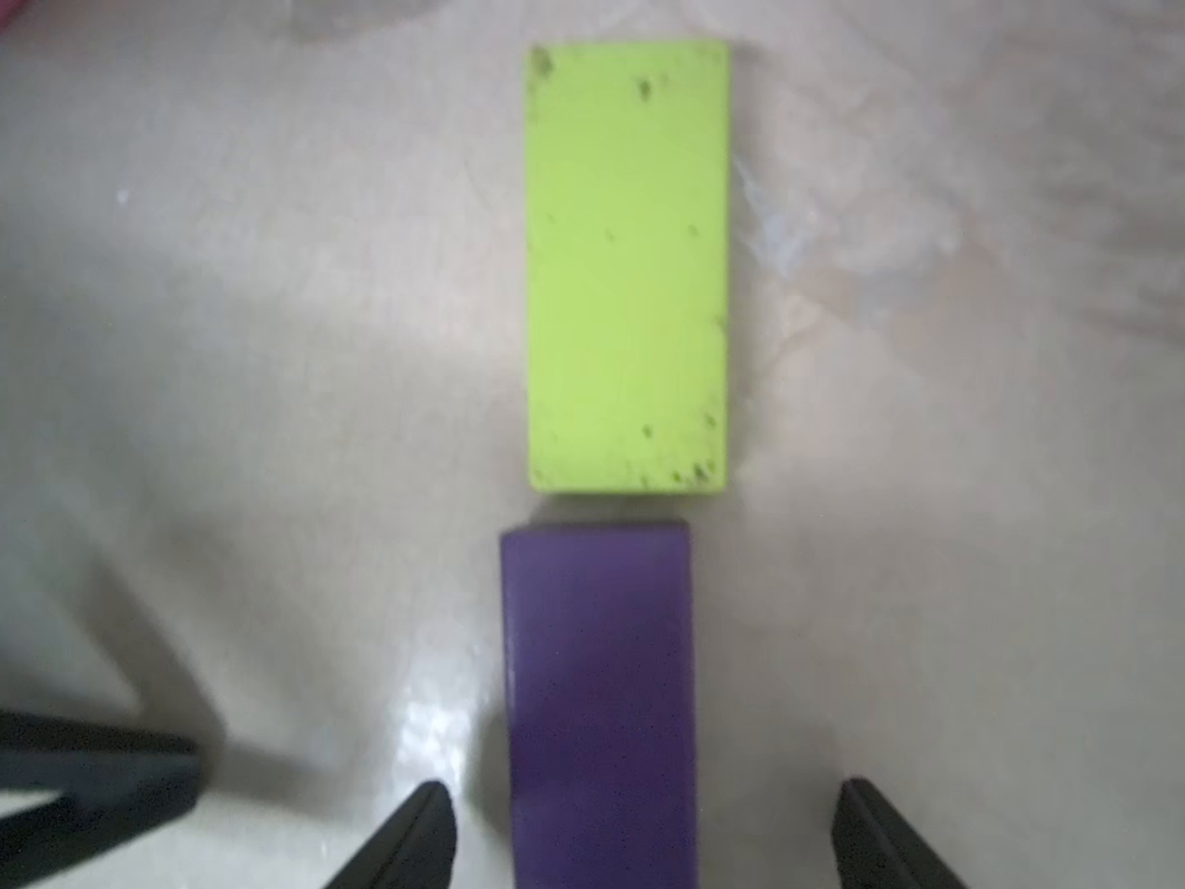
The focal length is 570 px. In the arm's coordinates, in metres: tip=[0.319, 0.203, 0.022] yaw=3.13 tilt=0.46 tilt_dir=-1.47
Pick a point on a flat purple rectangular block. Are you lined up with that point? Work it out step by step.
Flat purple rectangular block: pixel (600, 724)
Where the gripper would land: (647, 823)
Offset right in the picture ≈ -0.007 m
Offset up in the picture ≈ 0.018 m
Picture right, in the arm's axes = (cos(yaw), sin(yaw)) = (cos(3.13), sin(3.13)) = (-1.000, 0.012)
Picture up, in the arm's axes = (-sin(yaw), cos(yaw)) = (-0.012, -1.000)
Move = offset right × picture right + offset up × picture up = -0.007 × (-1.000, 0.012) + 0.018 × (-0.012, -1.000) = (0.007, -0.018) m
Goal = tip + move = (0.319, 0.203) + (0.007, -0.018) = (0.326, 0.185) m
Distance to move = √(0.007² + (-0.018)²) = 0.019 m
Lined up (within 0.02 m)? 0.019 < 0.02, so yes
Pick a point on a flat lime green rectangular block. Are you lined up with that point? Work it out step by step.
Flat lime green rectangular block: pixel (630, 262)
Where the gripper would land: (647, 823)
Offset right in the picture ≈ -0.003 m
Offset up in the picture ≈ 0.083 m
Picture right, in the arm's axes = (cos(yaw), sin(yaw)) = (cos(3.13), sin(3.13)) = (-1.000, 0.012)
Picture up, in the arm's axes = (-sin(yaw), cos(yaw)) = (-0.012, -1.000)
Move = offset right × picture right + offset up × picture up = -0.003 × (-1.000, 0.012) + 0.083 × (-0.012, -1.000) = (0.002, -0.083) m
Goal = tip + move = (0.319, 0.203) + (0.002, -0.083) = (0.321, 0.120) m
Distance to move = √(0.002² + (-0.083)²) = 0.083 m
Lined up (within 0.02 m)? 0.083 ≥ 0.02, so no
